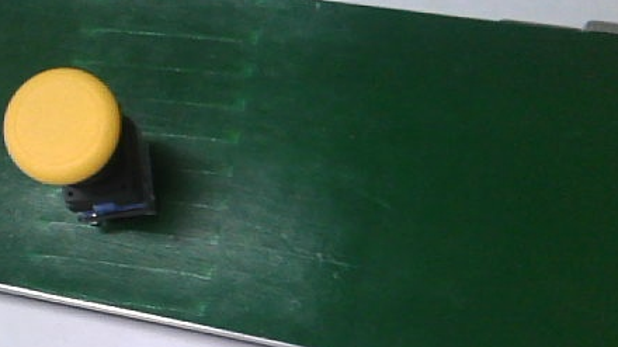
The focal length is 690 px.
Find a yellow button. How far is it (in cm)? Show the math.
Location: (63, 117)
Edge pixels: (20, 168), (104, 84)
Apparent size = sqrt((104 - 20)**2 + (168 - 84)**2) = 119 px
True size ~ 3.8 cm
Distance from the camera = focal length * true size / apparent size = 690 * 3.8 / 119 = 22.0 cm
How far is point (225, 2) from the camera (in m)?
0.301
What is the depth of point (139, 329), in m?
0.355
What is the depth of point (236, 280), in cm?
28.2
